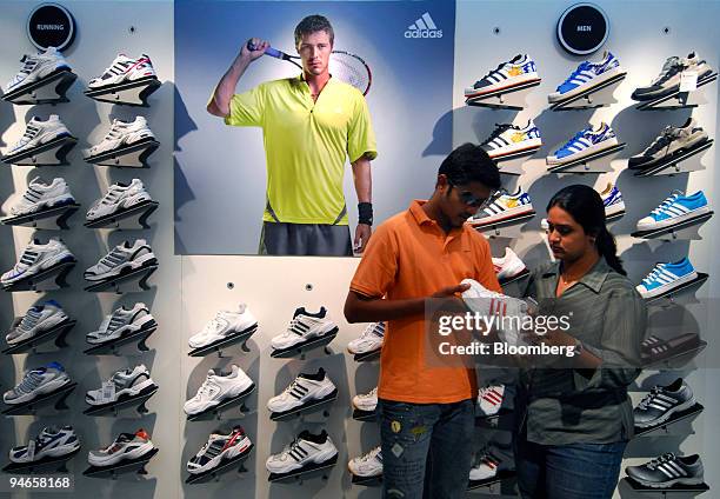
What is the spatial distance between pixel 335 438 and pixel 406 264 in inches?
70.1

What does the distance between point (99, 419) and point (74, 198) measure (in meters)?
1.42

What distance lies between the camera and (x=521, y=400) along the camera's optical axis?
2105 mm

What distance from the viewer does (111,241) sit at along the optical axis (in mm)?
3539

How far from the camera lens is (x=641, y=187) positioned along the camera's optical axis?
11.2 feet

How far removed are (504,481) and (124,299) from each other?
259cm

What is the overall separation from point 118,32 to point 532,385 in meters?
3.21

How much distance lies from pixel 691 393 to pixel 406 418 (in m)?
2.02

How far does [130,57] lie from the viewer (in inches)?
138

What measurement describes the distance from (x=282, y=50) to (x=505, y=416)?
100 inches

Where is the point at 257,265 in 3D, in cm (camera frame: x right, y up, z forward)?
(-64, -10, 348)

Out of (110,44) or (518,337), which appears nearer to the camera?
(518,337)

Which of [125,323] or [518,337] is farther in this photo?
[125,323]

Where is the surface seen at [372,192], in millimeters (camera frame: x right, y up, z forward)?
(76, 352, 3439)

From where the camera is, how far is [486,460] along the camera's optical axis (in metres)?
3.20

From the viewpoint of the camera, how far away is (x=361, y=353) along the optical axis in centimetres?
325

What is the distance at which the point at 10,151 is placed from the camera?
343 cm

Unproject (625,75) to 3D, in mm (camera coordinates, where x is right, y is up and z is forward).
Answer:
(1514, 990, 3182)

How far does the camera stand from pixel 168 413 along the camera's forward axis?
140 inches

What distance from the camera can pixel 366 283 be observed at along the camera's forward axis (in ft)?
7.06

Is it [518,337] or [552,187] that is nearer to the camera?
[518,337]
